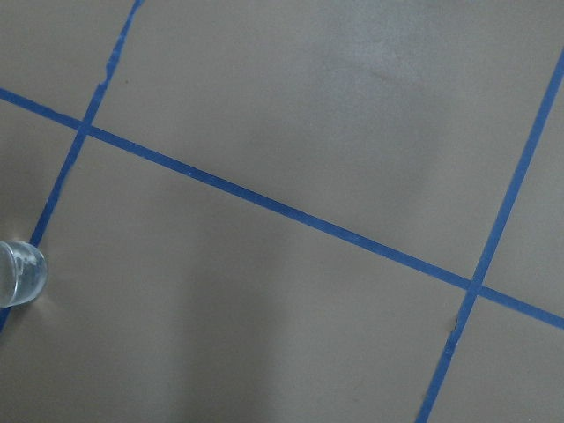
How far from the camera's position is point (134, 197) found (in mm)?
392

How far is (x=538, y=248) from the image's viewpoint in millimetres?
380

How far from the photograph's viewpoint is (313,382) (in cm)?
38.0

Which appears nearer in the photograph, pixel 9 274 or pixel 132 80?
pixel 9 274

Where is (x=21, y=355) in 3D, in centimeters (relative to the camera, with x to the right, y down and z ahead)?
(-25.0, 13.9, 38.8)

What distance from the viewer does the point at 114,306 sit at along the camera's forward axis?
38.8 centimetres

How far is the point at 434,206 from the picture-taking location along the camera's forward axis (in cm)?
38.4

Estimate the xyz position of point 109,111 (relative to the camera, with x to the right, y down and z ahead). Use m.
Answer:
(-0.169, -0.096, 0.396)

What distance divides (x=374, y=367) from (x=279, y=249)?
14.0 cm

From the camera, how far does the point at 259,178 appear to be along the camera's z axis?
15.33 inches

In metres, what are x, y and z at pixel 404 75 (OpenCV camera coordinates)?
(0.116, -0.129, 0.390)

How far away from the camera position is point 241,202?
38.9cm

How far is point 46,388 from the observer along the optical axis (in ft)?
1.268

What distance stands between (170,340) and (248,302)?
0.268 feet

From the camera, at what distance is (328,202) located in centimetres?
38.7

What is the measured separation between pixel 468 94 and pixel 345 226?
0.565 feet

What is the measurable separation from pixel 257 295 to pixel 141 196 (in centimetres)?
14.7

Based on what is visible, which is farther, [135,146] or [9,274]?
[135,146]

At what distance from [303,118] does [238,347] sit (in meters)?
0.226

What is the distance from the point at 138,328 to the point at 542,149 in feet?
1.369
